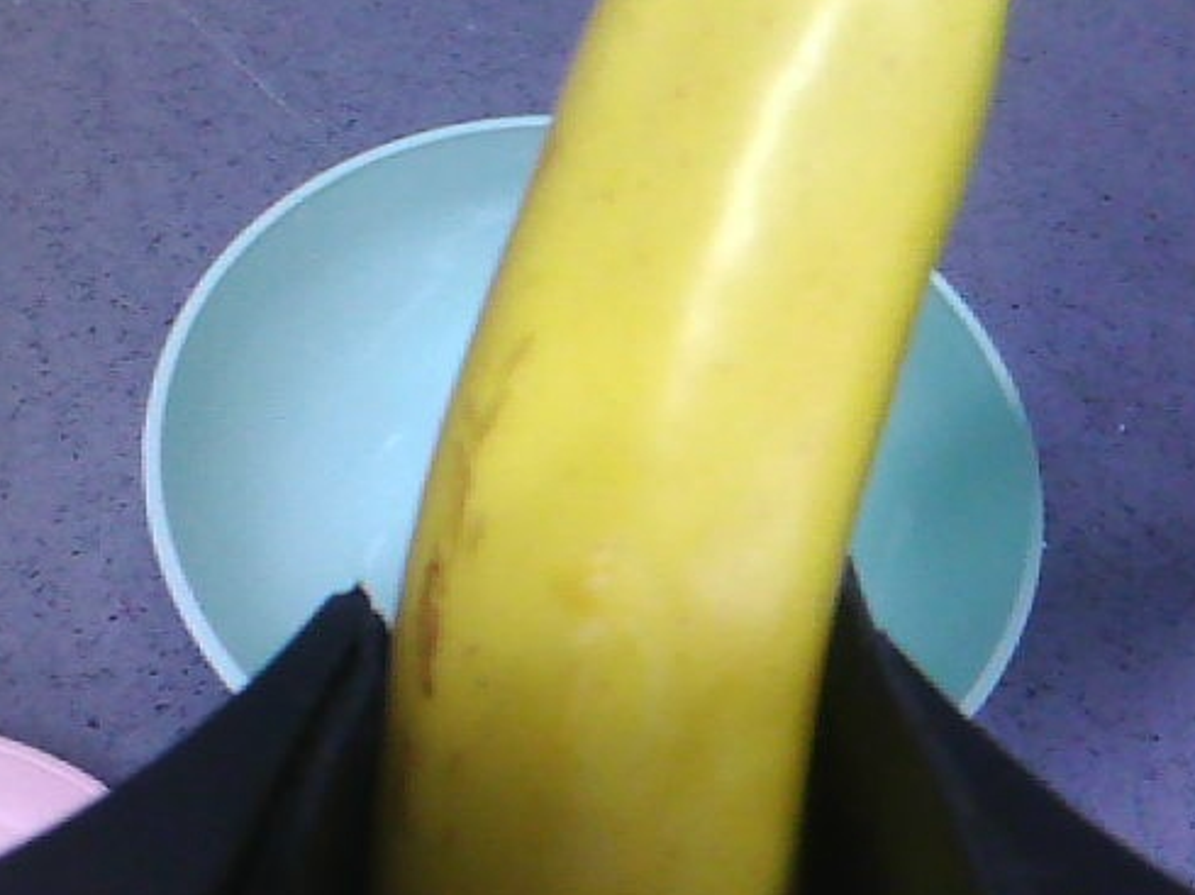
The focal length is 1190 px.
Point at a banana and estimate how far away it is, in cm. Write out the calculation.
Location: (674, 393)
Edges: (448, 420), (854, 513)
Size in pixels = sqrt((854 - 448)^2 + (513 - 420)^2) = 417 px
Real size ≈ 3.7 cm
Distance = focal length * real size / size in pixels = 1190 * 3.7 / 417 = 10.6 cm
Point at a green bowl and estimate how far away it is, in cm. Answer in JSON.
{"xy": [310, 357], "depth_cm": 30.9}
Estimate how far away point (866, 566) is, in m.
0.323
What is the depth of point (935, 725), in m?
0.094
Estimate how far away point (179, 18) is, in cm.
47.8
